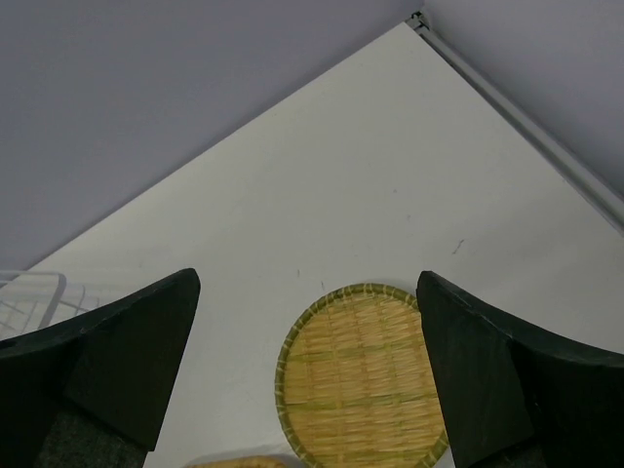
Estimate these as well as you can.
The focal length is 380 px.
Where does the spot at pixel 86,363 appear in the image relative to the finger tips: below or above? Below.
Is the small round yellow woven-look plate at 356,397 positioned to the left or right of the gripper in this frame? Right.
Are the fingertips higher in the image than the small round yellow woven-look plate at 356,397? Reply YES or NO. YES.
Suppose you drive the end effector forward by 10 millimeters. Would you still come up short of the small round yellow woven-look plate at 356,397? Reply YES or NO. YES.
